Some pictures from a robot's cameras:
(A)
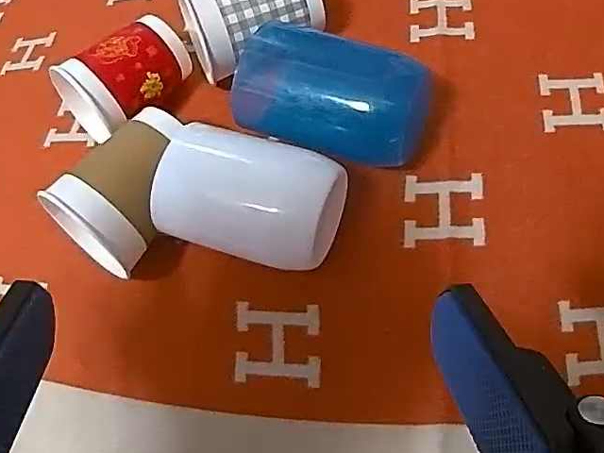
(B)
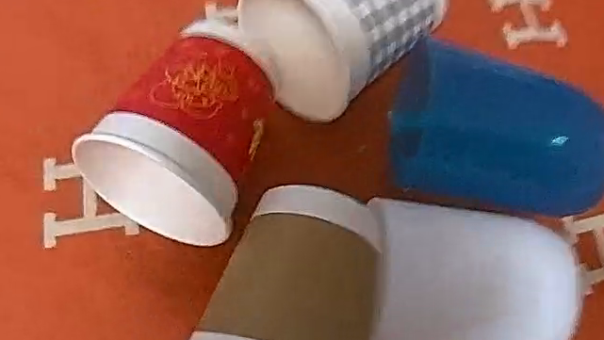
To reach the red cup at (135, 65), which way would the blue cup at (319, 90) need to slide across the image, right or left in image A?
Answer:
left
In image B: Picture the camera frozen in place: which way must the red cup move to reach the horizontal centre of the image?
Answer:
right
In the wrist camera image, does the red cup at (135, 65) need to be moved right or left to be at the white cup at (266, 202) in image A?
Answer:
right
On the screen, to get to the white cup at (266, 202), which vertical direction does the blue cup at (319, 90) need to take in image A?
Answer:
down
